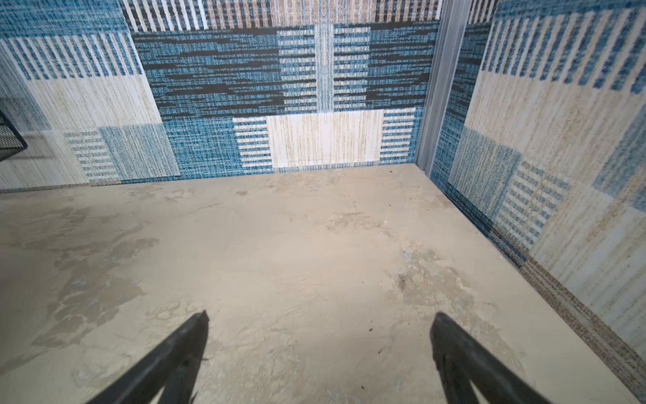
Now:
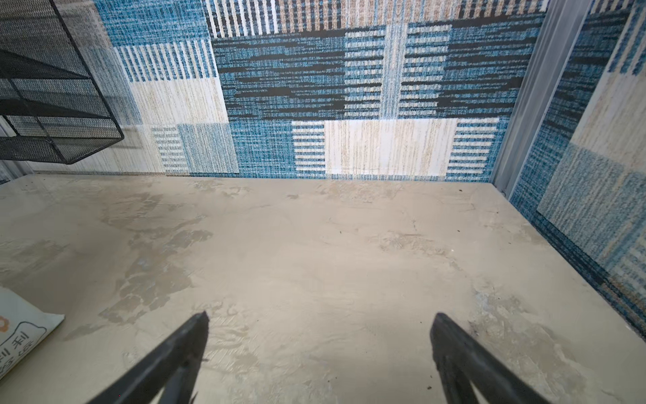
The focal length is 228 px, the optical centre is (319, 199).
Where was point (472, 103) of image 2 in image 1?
[394, 96]
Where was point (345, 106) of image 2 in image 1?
[285, 101]
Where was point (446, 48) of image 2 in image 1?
[368, 48]
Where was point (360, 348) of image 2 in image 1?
[314, 313]
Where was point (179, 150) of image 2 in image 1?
[104, 156]
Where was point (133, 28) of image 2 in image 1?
[25, 17]
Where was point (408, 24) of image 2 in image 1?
[334, 25]
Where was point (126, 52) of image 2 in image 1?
[18, 44]
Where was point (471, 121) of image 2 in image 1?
[394, 111]
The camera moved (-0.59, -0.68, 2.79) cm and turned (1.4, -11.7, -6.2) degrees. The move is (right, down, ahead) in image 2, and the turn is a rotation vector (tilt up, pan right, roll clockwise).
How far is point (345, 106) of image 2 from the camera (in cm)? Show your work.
Same point in image 1: (285, 101)
Lens distortion: small, but non-square pixels can throw off triangulation
Depth by eye ≈ 44.9 cm
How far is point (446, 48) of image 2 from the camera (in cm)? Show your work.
Same point in image 1: (368, 48)
Lens distortion: small, but non-square pixels can throw off triangulation
Depth by eye ≈ 38.0 cm
